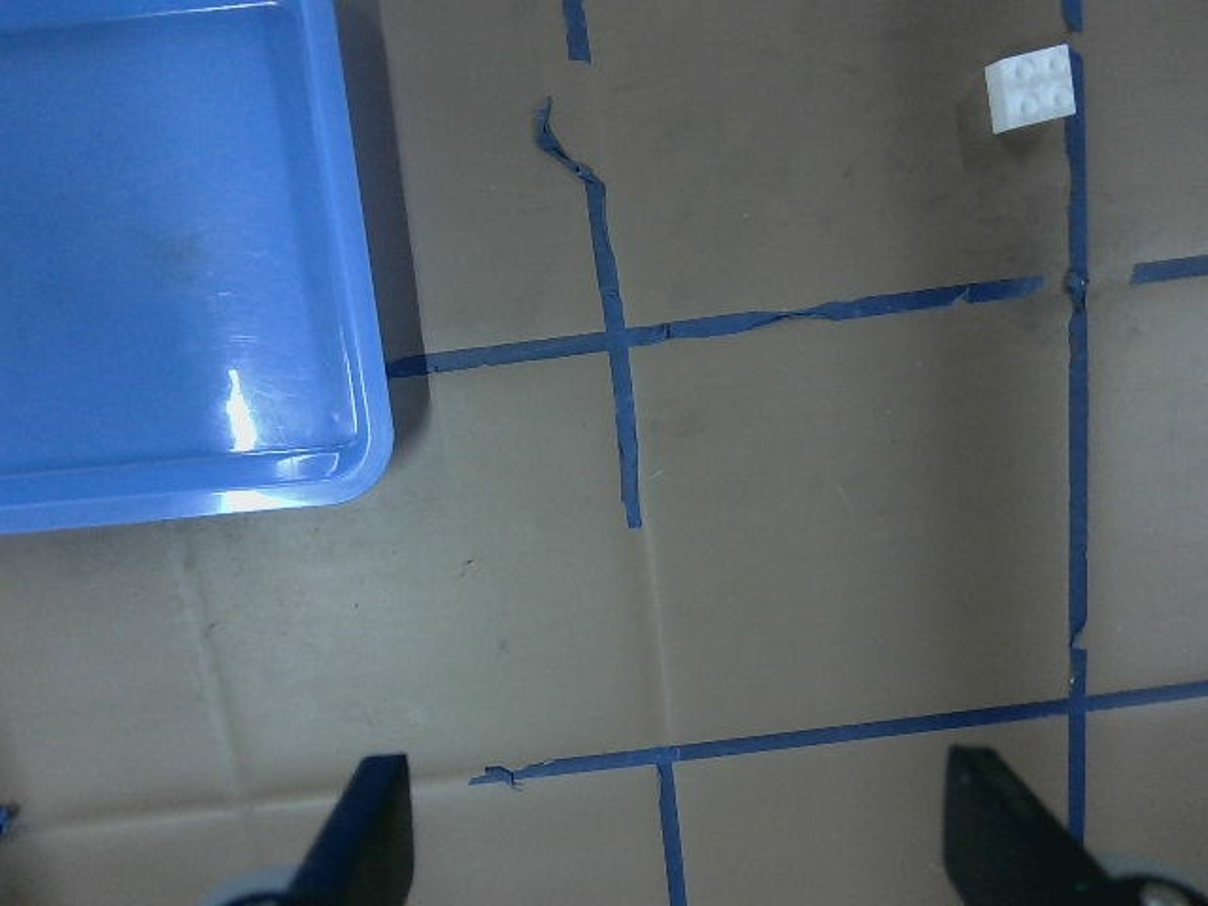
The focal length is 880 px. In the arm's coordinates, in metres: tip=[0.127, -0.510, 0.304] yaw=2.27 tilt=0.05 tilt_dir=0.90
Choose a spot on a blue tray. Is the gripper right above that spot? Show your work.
Blue tray: pixel (195, 372)
Spot straight below the gripper: (625, 470)
Error right in the picture ≈ -0.221 m
Error up in the picture ≈ 0.058 m
Picture right, in the arm's axes = (cos(yaw), sin(yaw)) = (cos(2.27), sin(2.27)) = (-0.644, 0.765)
Picture up, in the arm's axes = (-sin(yaw), cos(yaw)) = (-0.765, -0.644)
Move = error right * picture right + error up * picture up = -0.221 * (-0.644, 0.765) + 0.058 * (-0.765, -0.644) = (0.098, -0.206) m
Goal = tip + move = (0.127, -0.510) + (0.098, -0.206) = (0.225, -0.716) m
Length of the move = sqrt(0.098^2 + (-0.206)^2) = 0.228 m
Lined up (within 0.02 m)? 0.228 >= 0.02, so no
